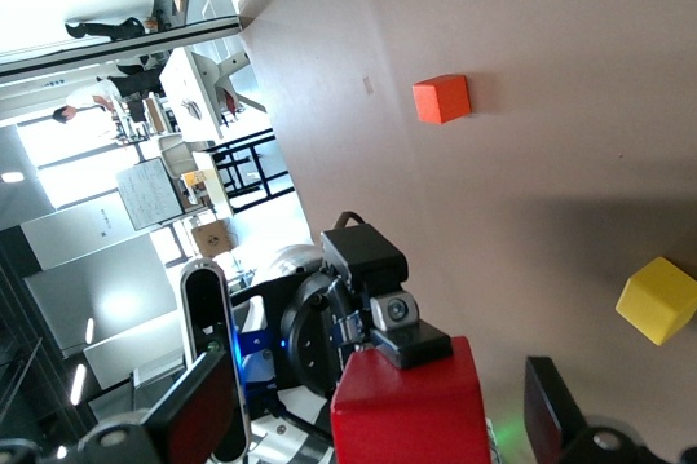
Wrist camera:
What's the forward offset of the yellow block near (660, 300) from the fingertips along the tool axis? Use a full sentence. The along-axis distance from the fingertips to the yellow block near (660, 300) works out to 0.26 m.
teleop check: sideways distance from claw to the yellow block near (660, 300)? Use a full sentence. The horizontal offset in the image from the tool tip to the yellow block near (660, 300) is 0.23 m right.
Teleop check: in the wrist view, should I jog up or down to line up with the red block near (409, 428), and how far? Use a full sentence. In the tool frame, the up-or-down offset from the tool line to the red block near (409, 428) is 0.01 m down.
